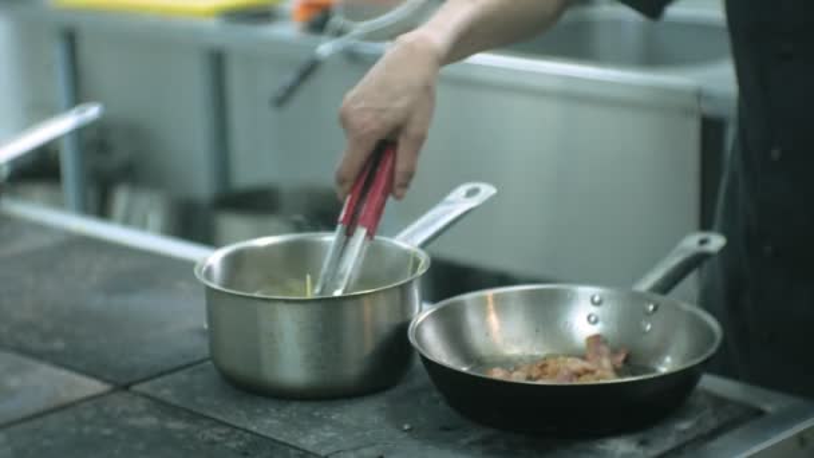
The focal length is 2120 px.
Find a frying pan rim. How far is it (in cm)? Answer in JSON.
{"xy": [571, 285], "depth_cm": 186.1}
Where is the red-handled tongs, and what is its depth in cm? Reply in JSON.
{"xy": [358, 221], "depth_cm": 178.6}
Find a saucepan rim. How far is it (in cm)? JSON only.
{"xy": [301, 299], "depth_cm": 172.3}
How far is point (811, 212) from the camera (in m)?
1.964
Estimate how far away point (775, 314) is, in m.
2.010
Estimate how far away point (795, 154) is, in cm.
195.6
